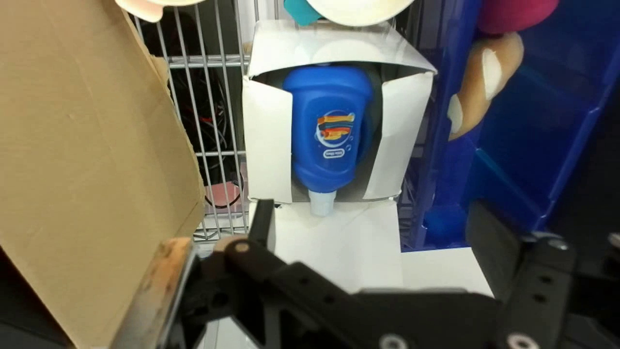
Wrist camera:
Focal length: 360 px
Query: Can you tell me which is farther away, the white box at pixel (267, 140) or the surface at (192, 45)?
Result: The surface at (192, 45).
Query: Which is more close to camera, the surface at (293, 184) or the blue bottle at pixel (330, 111)?
Result: The blue bottle at pixel (330, 111).
Query: Could you estimate how far the surface at (240, 85) is from the camera? Give it in cm.
Result: About 41.5 centimeters.
Query: How far off is the white box at pixel (267, 140) from the blue bottle at pixel (330, 111)? Give it in cm.
Result: About 5.6 centimeters.
Query: So how far is the surface at (368, 134) from the surface at (252, 70)? Give it in cm.
Result: About 10.3 centimeters.
Query: Depth reading at the surface at (368, 134)? Give it in cm.
Result: About 28.6 centimeters.
Query: i need the depth for the surface at (447, 76)
Give it in cm.
Result: About 26.8 centimeters.
